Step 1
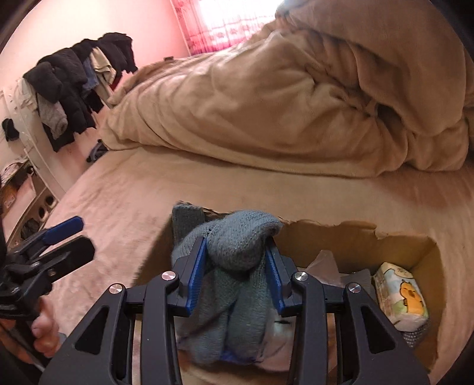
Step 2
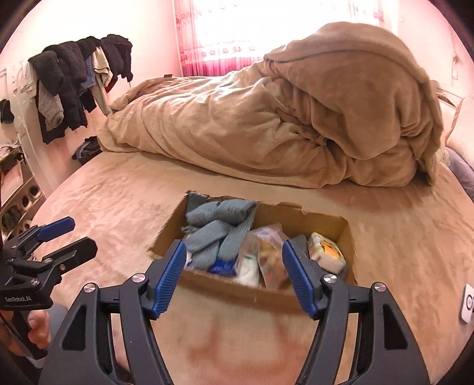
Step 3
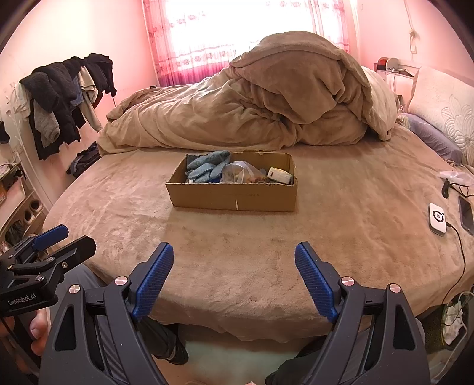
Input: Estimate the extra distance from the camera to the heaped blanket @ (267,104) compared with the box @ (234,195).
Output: 162 mm.
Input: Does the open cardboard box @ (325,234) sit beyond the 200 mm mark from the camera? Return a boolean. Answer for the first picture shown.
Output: False
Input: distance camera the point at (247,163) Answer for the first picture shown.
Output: 302 mm.
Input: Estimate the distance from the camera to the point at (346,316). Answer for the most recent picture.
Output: 53 mm.
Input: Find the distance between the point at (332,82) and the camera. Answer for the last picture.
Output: 361 mm.
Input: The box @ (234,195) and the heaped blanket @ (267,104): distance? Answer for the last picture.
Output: 333 mm.
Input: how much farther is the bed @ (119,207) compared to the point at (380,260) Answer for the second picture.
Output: 143 mm.
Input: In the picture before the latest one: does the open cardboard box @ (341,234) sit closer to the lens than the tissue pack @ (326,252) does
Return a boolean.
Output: False
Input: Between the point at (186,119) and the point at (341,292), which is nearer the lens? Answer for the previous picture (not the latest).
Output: The point at (341,292).
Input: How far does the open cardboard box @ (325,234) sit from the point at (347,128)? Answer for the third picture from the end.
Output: 185 mm.
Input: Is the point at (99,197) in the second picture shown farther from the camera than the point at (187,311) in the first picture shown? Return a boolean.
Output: True
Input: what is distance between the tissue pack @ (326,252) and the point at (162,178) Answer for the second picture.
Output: 406 mm.
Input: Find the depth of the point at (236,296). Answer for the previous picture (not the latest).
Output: 210 mm.
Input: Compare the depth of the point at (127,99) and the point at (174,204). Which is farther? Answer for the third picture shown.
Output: The point at (127,99).
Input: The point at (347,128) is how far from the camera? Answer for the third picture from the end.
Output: 218 mm.
